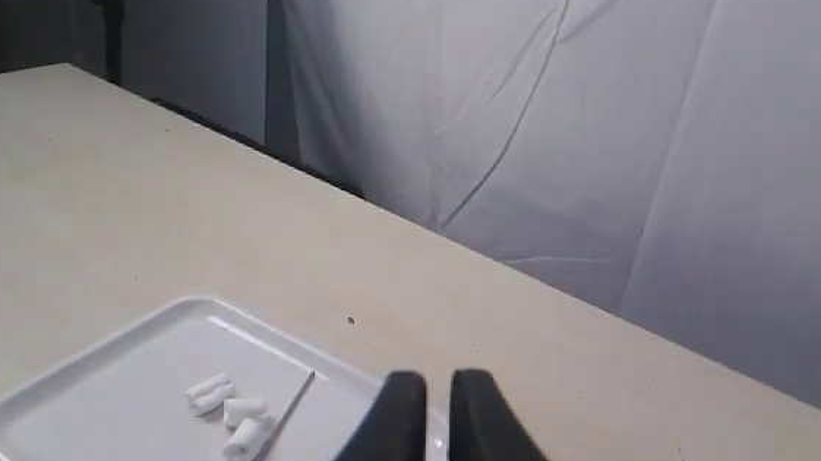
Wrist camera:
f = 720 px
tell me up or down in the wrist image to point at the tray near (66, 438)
down
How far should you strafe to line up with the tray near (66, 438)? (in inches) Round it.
9in to the left
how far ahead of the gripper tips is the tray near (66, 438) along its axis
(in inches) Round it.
11in
